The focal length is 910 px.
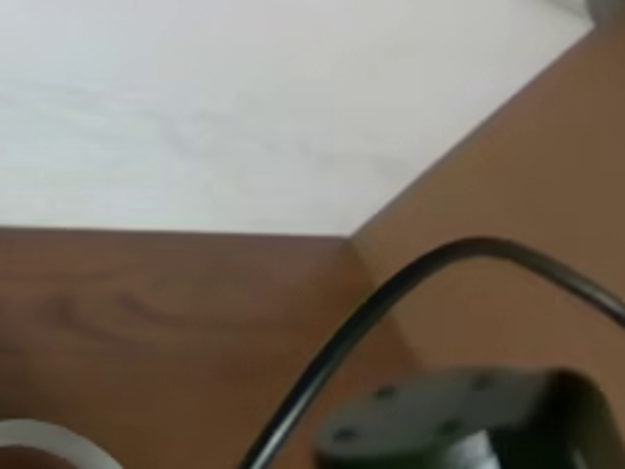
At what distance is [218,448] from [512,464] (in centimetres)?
55.1

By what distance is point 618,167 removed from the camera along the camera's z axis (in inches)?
35.67

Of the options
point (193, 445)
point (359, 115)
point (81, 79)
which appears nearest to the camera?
point (81, 79)

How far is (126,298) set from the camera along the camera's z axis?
755 millimetres

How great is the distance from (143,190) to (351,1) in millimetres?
235

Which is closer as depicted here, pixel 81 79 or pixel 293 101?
pixel 81 79

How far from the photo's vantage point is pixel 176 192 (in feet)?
2.616

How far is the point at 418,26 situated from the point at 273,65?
13.3cm

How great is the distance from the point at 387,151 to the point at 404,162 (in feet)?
0.184

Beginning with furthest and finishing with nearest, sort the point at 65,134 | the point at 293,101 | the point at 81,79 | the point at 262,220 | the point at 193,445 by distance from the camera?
1. the point at 262,220
2. the point at 293,101
3. the point at 193,445
4. the point at 65,134
5. the point at 81,79

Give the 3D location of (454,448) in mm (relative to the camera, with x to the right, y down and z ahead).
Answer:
(30, 47, 206)

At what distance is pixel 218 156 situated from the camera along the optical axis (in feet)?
2.559

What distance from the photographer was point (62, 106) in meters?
0.612

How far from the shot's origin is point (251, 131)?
0.770 meters

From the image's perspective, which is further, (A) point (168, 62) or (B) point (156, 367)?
(B) point (156, 367)

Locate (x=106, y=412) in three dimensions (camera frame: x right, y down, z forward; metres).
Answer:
(-0.155, 0.134, 0.665)

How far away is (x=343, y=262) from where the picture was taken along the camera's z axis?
1.053 m

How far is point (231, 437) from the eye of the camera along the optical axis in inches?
29.43

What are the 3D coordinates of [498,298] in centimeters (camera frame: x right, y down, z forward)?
(18.6, 6.6, 97.7)

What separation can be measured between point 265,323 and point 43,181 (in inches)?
11.15

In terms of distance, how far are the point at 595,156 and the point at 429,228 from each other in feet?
0.631

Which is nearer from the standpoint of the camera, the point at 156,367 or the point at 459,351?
the point at 156,367

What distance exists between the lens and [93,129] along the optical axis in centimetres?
64.9
